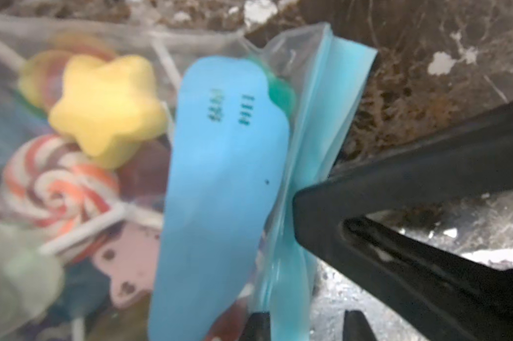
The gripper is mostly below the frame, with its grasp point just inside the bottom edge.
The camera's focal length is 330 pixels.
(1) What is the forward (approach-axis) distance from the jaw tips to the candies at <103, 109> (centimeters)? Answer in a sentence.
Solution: The approach-axis offset between the TCP and the candies at <103, 109> is 1.0 cm.
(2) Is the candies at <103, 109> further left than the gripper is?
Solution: yes
